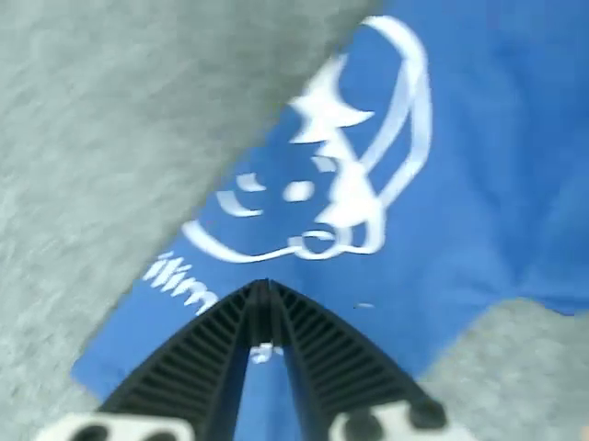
If I'm looking through this camera, how far away is the point at <85, 427>? (in mm) Roughly is fine. Just the number. Answer: 72
i need the depth for the point at <136, 223>
(in mm) Roughly is fine. Just the number. Answer: 239
Tell me the distance between the point at <195, 263> and the point at <567, 386>. (in mm) Roughly is fine. Just the number. Answer: 212
For this image, determine the depth of the point at <551, 273>. (in mm) Roughly is fine. Just the number. Answer: 211
How far away from the viewer does the point at <195, 263> sit? (in mm) Roughly is fine. Just the number. Answer: 224
Compute the norm of the vector from the point at <85, 427> to the point at <52, 121>. (in mm) Roughly is fine. Just the number. Answer: 215
The point at <547, 416> closer than 400 millimeters to the lens? Answer: Yep.
